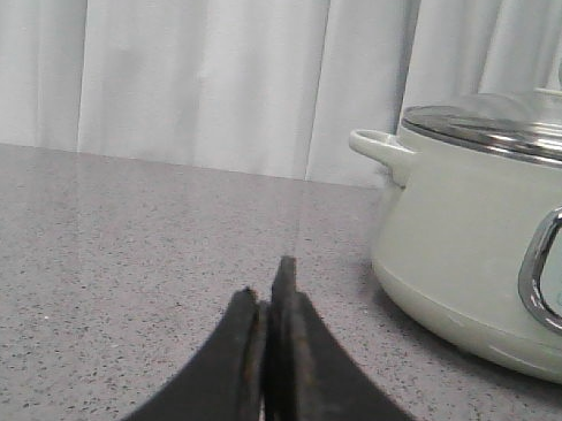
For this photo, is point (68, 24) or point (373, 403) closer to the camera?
point (373, 403)
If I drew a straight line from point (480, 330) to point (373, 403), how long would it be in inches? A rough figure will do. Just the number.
11
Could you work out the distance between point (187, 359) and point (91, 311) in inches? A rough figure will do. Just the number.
3
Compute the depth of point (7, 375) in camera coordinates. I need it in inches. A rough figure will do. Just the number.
11
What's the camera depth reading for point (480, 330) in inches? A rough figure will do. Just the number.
13
